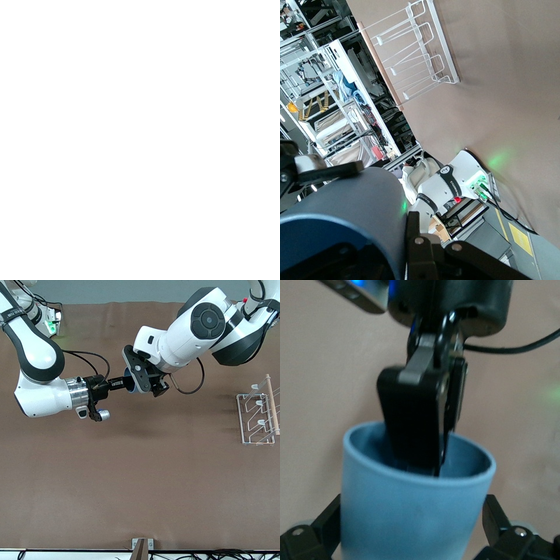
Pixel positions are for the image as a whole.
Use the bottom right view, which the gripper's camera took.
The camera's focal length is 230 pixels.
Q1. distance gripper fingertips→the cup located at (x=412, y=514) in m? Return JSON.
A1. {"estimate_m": 0.066}

